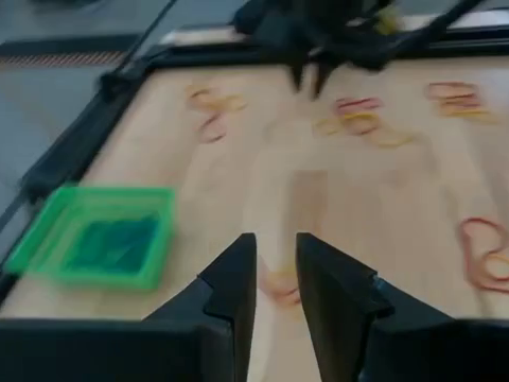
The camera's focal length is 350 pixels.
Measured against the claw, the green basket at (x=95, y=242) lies left.
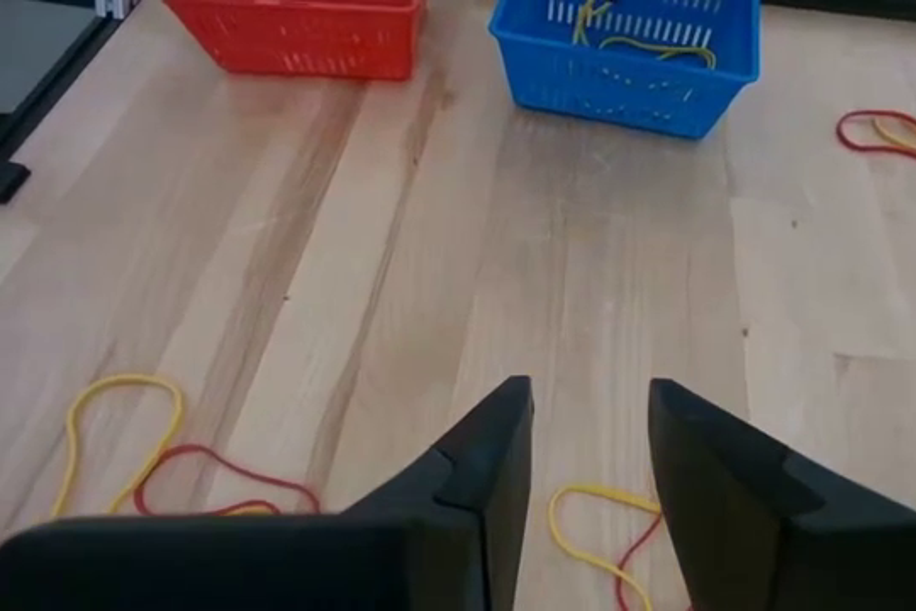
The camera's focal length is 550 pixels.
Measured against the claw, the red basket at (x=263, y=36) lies left.
